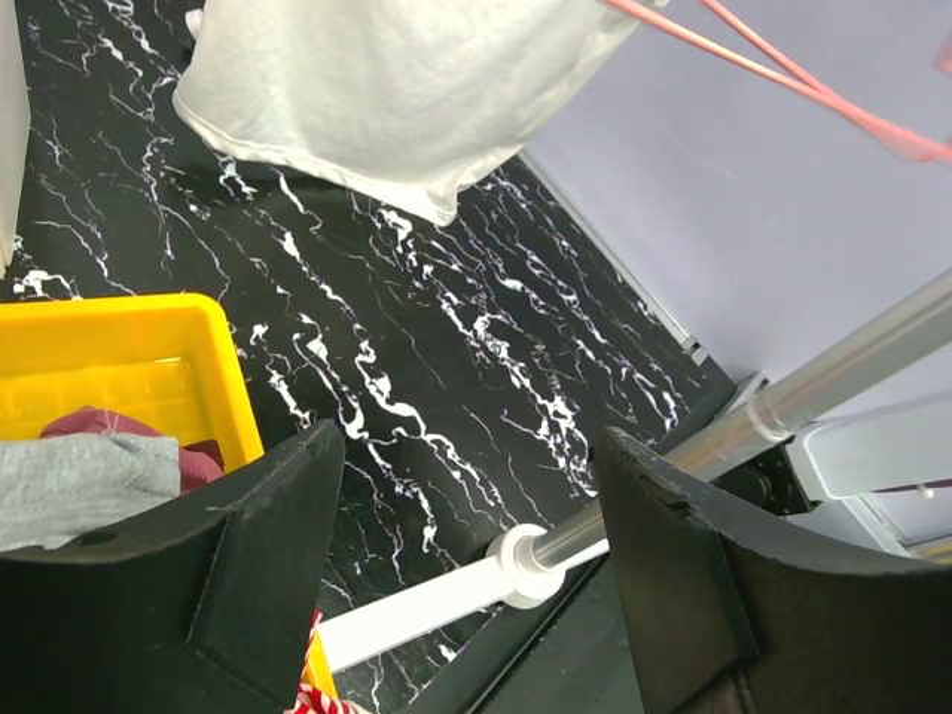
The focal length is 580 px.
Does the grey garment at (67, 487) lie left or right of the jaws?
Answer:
Confirmed: left.
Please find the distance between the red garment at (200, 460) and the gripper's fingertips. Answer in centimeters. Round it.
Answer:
Around 22 centimeters to the red garment at (200, 460).
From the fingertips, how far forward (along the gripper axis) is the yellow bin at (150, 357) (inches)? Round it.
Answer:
Roughly 7 inches.
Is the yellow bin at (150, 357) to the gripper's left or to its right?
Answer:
My answer: left.
